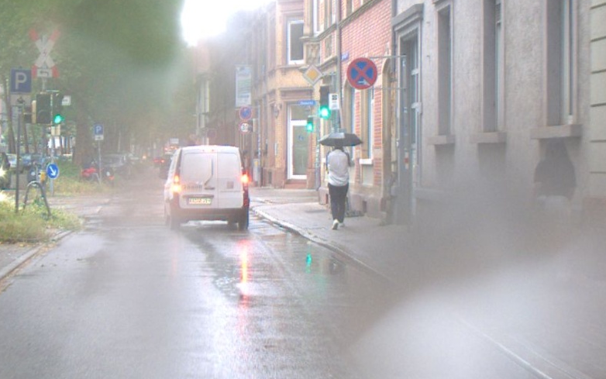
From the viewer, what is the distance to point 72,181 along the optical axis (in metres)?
56.2

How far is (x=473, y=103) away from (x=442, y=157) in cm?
232

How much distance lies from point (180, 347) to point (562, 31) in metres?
7.75

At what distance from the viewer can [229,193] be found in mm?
27132

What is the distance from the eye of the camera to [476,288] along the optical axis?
46.7 ft

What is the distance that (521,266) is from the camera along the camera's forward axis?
1400cm

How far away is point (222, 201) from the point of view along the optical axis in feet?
88.9

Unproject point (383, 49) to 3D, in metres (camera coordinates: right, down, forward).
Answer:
(1.77, -2.93, 27.72)

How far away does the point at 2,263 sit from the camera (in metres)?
16.9

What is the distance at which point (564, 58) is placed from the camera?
622 inches

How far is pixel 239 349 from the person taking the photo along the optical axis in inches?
400

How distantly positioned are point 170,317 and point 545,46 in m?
6.63

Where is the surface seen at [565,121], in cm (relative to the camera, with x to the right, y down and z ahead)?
(326, -82, 1584)

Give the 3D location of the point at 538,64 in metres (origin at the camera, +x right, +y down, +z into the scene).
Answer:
(3.03, -1.55, 16.39)

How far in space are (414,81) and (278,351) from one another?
15.9 m

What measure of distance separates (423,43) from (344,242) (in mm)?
4351

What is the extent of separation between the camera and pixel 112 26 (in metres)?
57.6

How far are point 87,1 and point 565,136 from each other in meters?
44.3
